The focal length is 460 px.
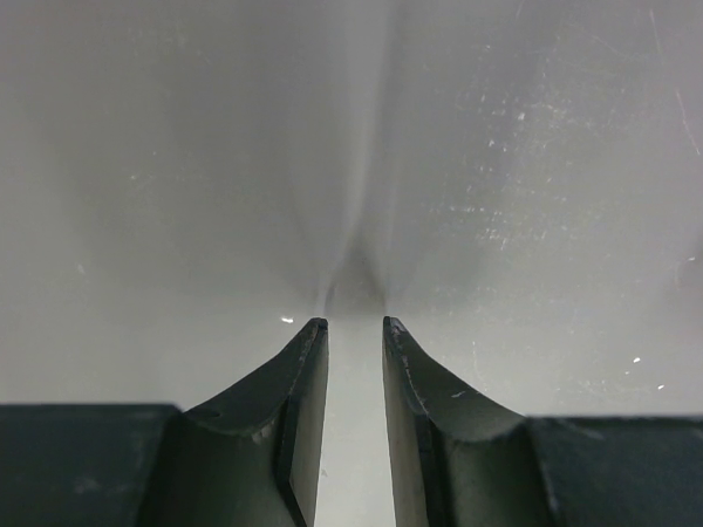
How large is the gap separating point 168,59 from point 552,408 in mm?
184

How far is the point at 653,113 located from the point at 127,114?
5.42 inches

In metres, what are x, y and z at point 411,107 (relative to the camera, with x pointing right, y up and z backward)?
(0.016, 0.040, -0.119)

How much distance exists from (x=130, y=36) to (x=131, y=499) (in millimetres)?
112

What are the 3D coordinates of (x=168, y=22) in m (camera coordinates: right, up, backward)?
(-0.043, 0.057, -0.107)

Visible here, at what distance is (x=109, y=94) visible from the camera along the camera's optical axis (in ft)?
0.38

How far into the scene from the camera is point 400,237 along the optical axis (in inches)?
5.54

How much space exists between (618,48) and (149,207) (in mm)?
131

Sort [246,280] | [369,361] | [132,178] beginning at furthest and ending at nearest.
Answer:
1. [369,361]
2. [246,280]
3. [132,178]

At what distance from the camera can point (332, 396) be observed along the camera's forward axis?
181 mm

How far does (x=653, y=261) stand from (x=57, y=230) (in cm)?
18.7

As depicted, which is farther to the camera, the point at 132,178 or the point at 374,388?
the point at 374,388

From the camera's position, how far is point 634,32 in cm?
10.8

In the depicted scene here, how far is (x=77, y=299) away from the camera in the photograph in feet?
0.51

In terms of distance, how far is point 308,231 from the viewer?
13.9cm

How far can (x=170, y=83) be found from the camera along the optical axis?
0.12 metres

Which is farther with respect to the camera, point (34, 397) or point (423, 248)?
point (34, 397)

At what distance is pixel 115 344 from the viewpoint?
0.17 meters

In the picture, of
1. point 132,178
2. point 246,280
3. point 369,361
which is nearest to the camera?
point 132,178

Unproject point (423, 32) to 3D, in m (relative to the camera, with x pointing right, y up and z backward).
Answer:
(0.017, 0.055, -0.109)

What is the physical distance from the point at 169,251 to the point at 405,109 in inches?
3.29

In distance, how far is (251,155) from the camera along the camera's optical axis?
126 mm

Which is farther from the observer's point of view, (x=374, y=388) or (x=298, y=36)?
(x=374, y=388)
